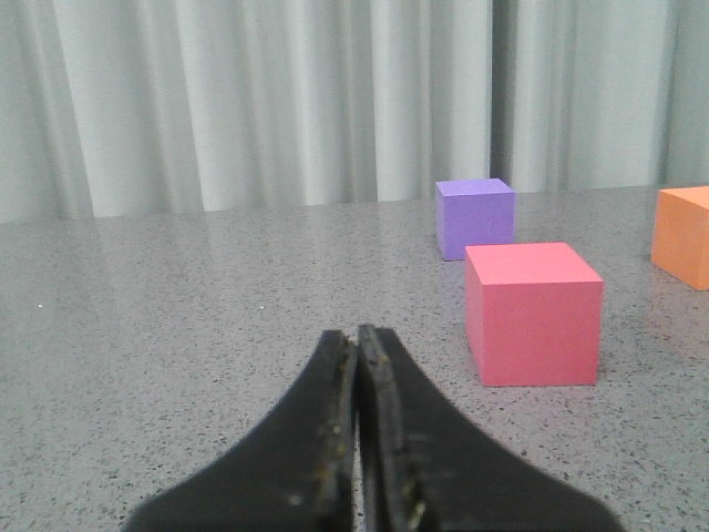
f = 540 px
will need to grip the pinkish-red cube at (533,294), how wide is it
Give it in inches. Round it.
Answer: ~3 inches
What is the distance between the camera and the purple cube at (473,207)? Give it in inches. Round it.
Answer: ~18 inches
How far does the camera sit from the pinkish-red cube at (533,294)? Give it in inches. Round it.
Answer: ~11 inches
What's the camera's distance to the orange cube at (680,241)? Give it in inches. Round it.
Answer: ~16 inches
